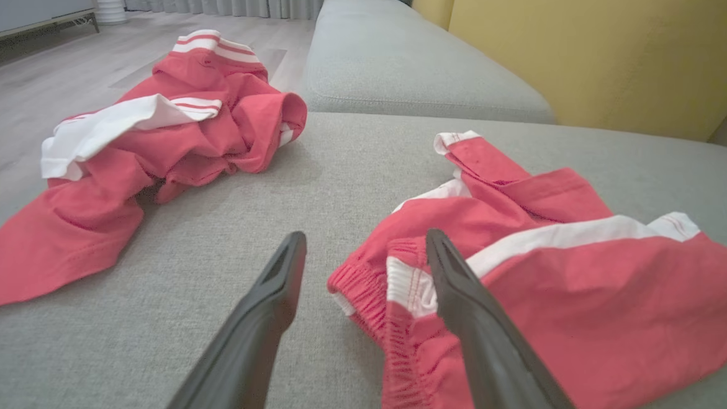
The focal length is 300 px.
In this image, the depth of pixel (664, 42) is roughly 49.8 cm.
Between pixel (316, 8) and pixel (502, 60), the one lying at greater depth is pixel (316, 8).
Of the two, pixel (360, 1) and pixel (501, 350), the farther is pixel (360, 1).
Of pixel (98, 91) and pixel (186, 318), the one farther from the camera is pixel (98, 91).
